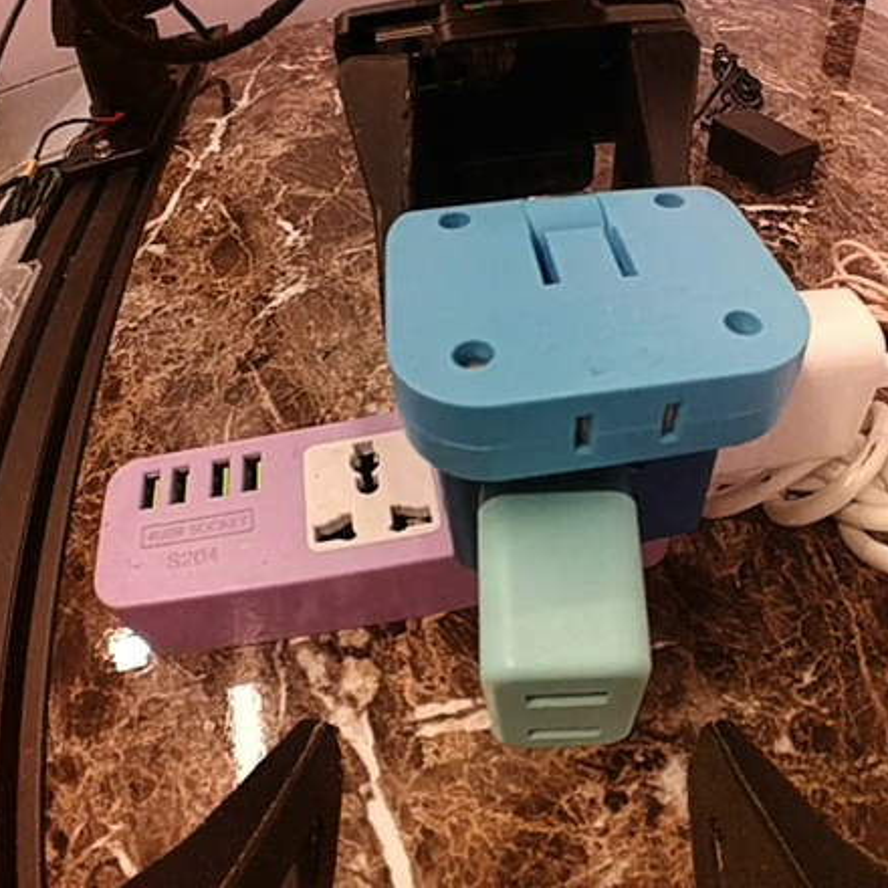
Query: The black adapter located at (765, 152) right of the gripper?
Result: Yes.
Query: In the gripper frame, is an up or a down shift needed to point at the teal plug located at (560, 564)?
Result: up
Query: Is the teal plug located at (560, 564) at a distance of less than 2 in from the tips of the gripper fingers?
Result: Yes.
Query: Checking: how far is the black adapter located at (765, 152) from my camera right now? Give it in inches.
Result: 12.5
